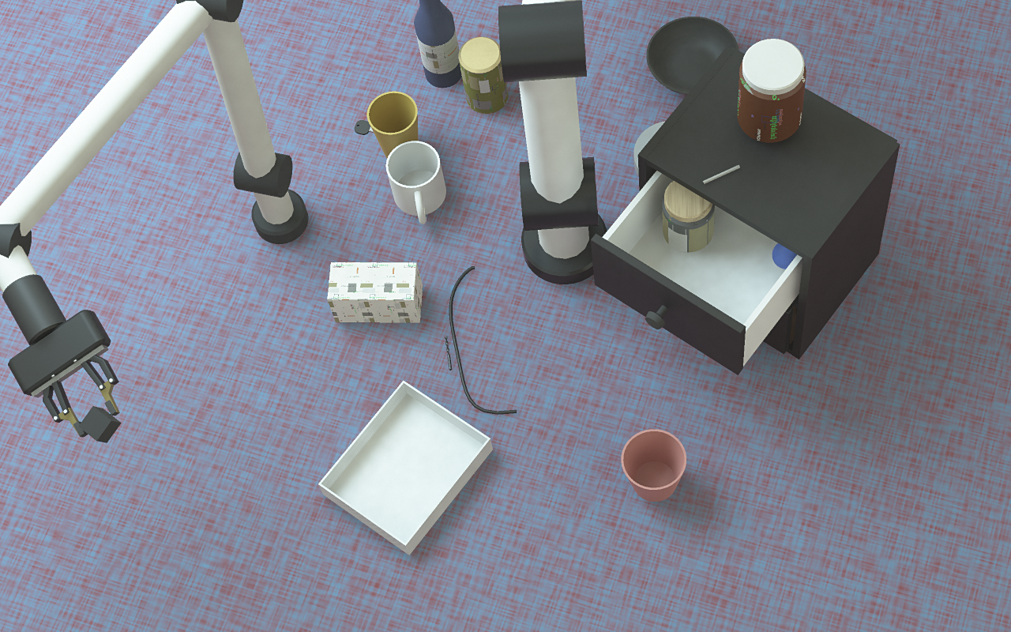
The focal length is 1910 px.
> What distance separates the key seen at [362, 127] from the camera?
2.97 meters
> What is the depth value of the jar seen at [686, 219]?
2.57 meters
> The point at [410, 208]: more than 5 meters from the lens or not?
nope
